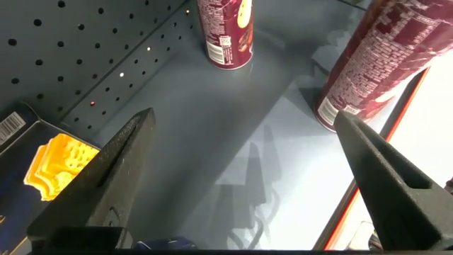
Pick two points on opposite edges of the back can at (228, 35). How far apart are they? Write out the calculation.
True size ≈ 6.1 cm
Endpoints: (204, 35), (253, 35)
Apparent size = 253 − 204 = 49 px
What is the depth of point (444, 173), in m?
0.256
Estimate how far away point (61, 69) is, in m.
0.219
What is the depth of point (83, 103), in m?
0.259
